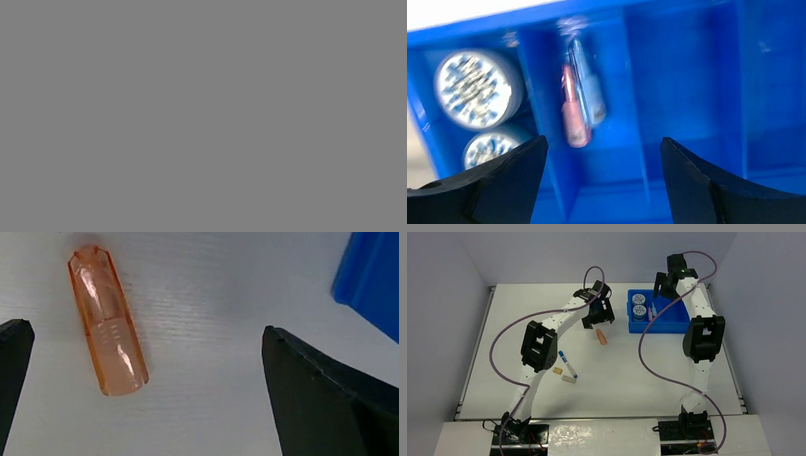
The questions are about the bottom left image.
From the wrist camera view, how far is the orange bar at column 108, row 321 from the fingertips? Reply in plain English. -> The distance separating the orange bar at column 108, row 321 from the fingertips is 6.3 cm.
